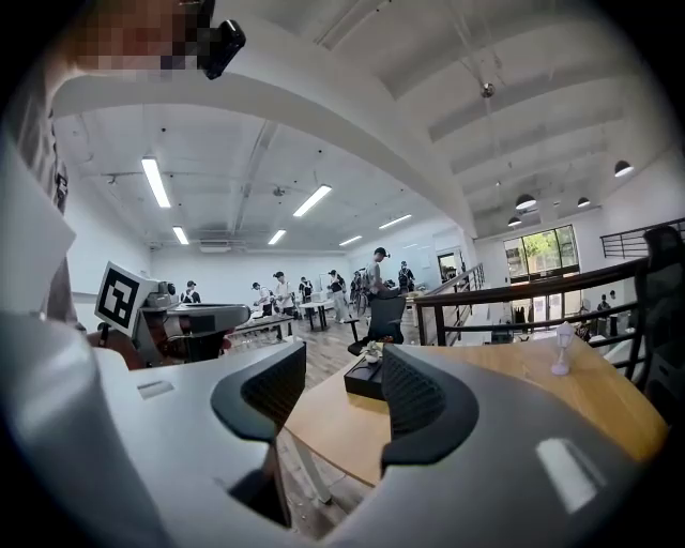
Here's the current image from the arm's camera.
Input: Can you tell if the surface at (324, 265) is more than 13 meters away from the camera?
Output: No.
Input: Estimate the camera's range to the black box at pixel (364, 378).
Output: About 0.56 meters from the camera.
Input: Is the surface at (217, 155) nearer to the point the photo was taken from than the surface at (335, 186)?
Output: Yes.
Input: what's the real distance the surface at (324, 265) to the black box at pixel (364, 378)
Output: About 6.46 meters, straight-line.
